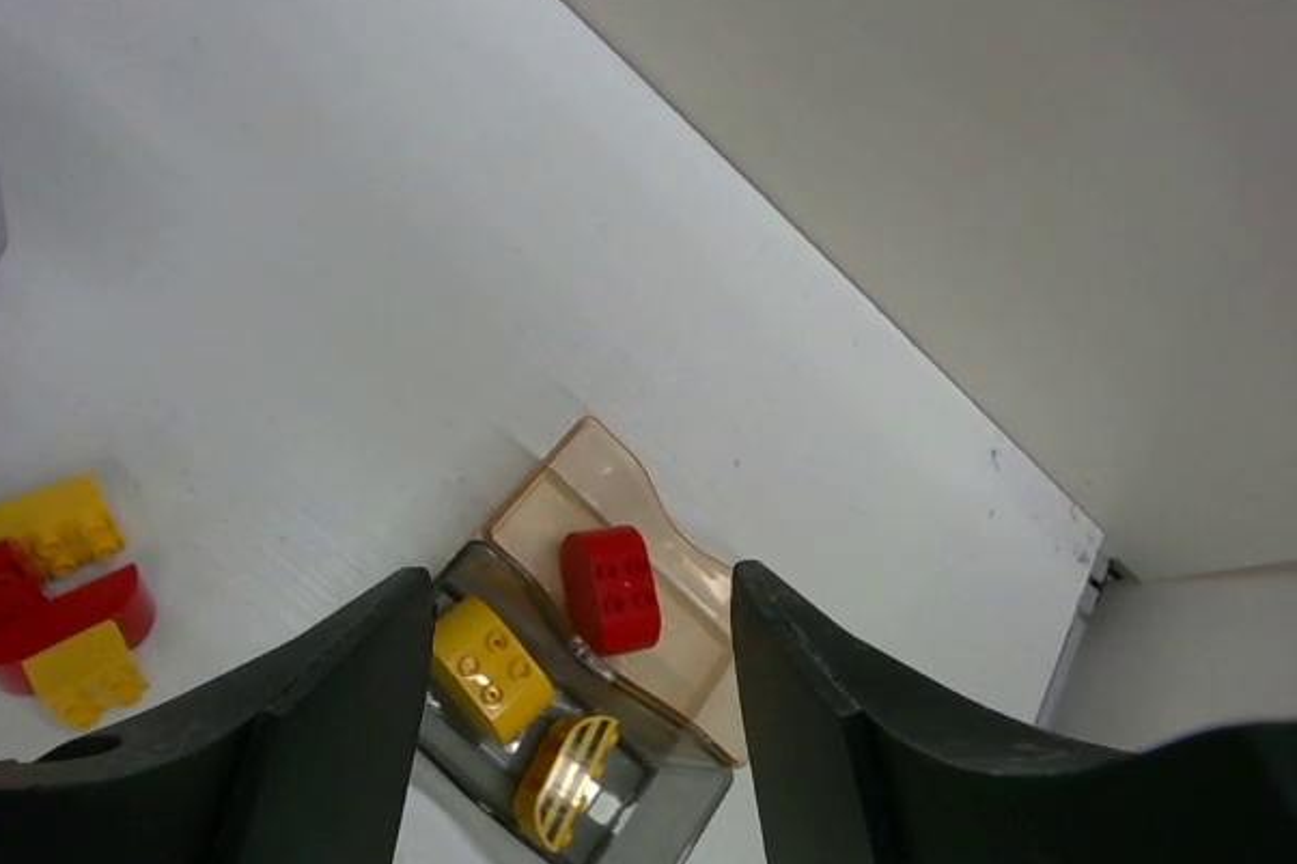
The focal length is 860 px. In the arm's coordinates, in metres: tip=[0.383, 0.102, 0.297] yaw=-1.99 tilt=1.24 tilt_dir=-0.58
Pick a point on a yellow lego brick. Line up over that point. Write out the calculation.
Yellow lego brick: pixel (485, 671)
Going straight down, the gripper lands at: (355, 697)
Error right in the picture ≈ 0.048 m
Error up in the picture ≈ 0.009 m
Picture right, in the arm's axes = (cos(yaw), sin(yaw)) = (cos(-1.99), sin(-1.99)) = (-0.407, -0.913)
Picture up, in the arm's axes = (-sin(yaw), cos(yaw)) = (0.913, -0.407)
Move = error right × picture right + error up × picture up = 0.048 × (-0.407, -0.913) + 0.009 × (0.913, -0.407) = (-0.011, -0.047) m
Target = tip + move = (0.383, 0.102) + (-0.011, -0.047) = (0.372, 0.055) m
Distance to move = √((-0.011)² + (-0.047)²) = 0.048 m
Lined up already (within 0.02 m)? 0.048 ≥ 0.02, so no
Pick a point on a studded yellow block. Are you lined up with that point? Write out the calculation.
Studded yellow block: pixel (82, 677)
Going straight down, the gripper lands at: (355, 697)
Error right in the picture ≈ -0.103 m
Error up in the picture ≈ 0.001 m
Picture right, in the arm's axes = (cos(yaw), sin(yaw)) = (cos(-1.99), sin(-1.99)) = (-0.407, -0.913)
Picture up, in the arm's axes = (-sin(yaw), cos(yaw)) = (0.913, -0.407)
Move = error right × picture right + error up × picture up = -0.103 × (-0.407, -0.913) + 0.001 × (0.913, -0.407) = (0.043, 0.094) m
Target = tip + move = (0.383, 0.102) + (0.043, 0.094) = (0.426, 0.196) m
Distance to move = √(0.043² + 0.094²) = 0.103 m
Lined up (within 0.02 m)? 0.103 ≥ 0.02, so no
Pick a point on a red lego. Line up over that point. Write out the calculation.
Red lego: pixel (604, 563)
Going straight down, the gripper lands at: (355, 697)
Error right in the picture ≈ 0.103 m
Error up in the picture ≈ 0.061 m
Picture right, in the arm's axes = (cos(yaw), sin(yaw)) = (cos(-1.99), sin(-1.99)) = (-0.407, -0.913)
Picture up, in the arm's axes = (-sin(yaw), cos(yaw)) = (0.913, -0.407)
Move = error right × picture right + error up × picture up = 0.103 × (-0.407, -0.913) + 0.061 × (0.913, -0.407) = (0.014, -0.119) m
Target = tip + move = (0.383, 0.102) + (0.014, -0.119) = (0.397, -0.017) m
Distance to move = √(0.014² + (-0.119)²) = 0.120 m
Lined up already (within 0.02 m)? 0.120 ≥ 0.02, so no
